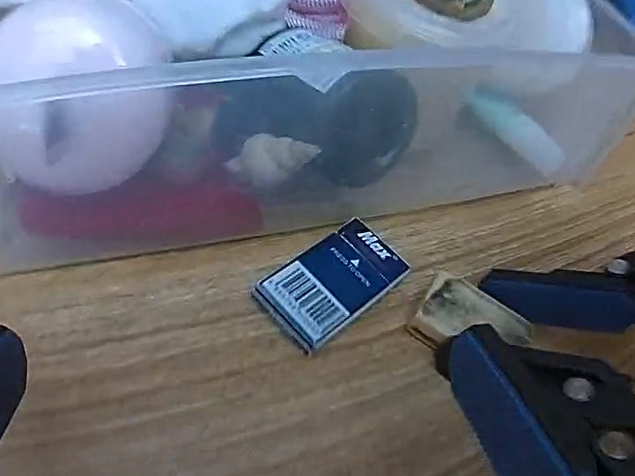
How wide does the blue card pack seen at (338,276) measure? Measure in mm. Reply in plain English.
A grasp on the blue card pack seen at (338,276) requires a jaw opening of about 27 mm.

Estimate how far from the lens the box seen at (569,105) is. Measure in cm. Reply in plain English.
Relative to the camera, the box seen at (569,105) sits at a depth of 16.8 cm.

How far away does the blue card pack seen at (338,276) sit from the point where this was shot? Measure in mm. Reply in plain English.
Seen from the camera, the blue card pack seen at (338,276) lies at a depth of 167 mm.

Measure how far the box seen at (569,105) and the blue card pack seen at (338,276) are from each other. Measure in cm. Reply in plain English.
Between the box seen at (569,105) and the blue card pack seen at (338,276), the distance is 10.5 cm.

